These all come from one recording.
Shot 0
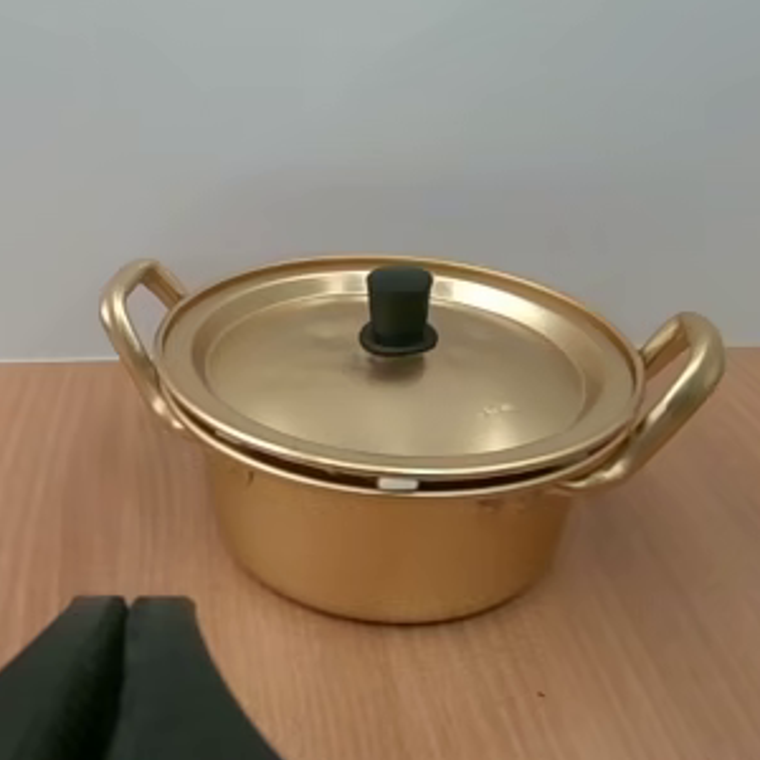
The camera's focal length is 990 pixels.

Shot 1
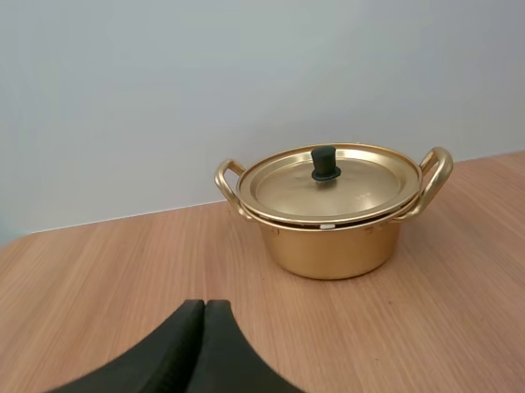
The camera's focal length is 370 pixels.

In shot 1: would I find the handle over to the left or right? right
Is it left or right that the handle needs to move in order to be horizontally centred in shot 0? right
